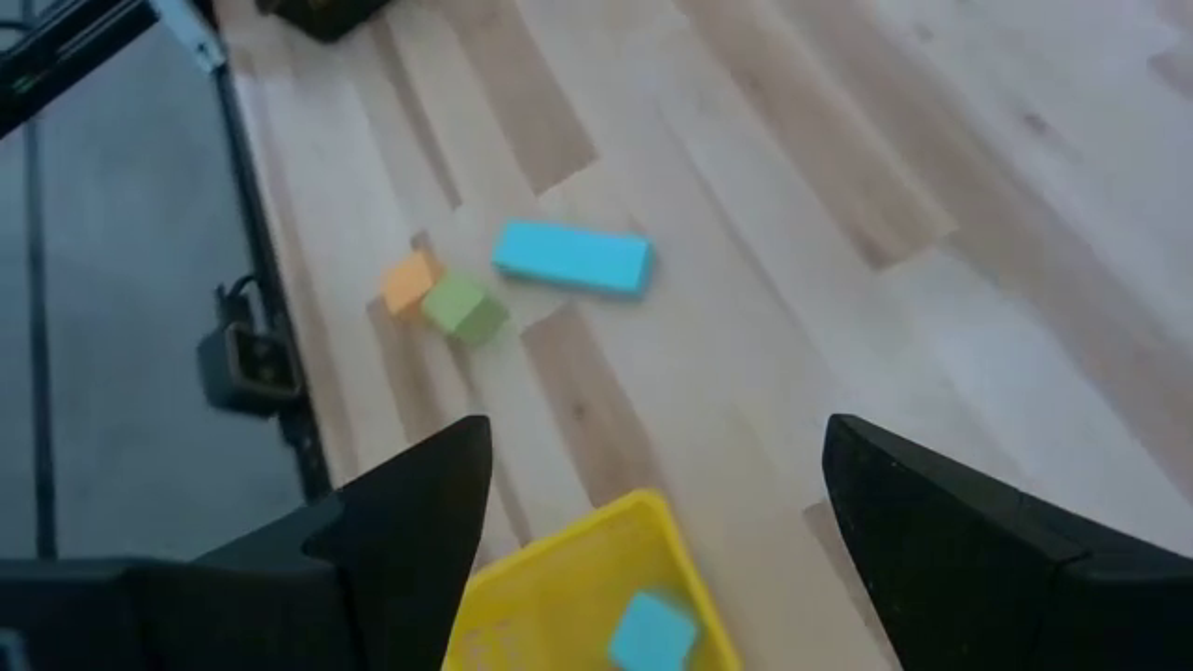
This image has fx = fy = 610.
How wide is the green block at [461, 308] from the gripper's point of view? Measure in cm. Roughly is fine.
4 cm.
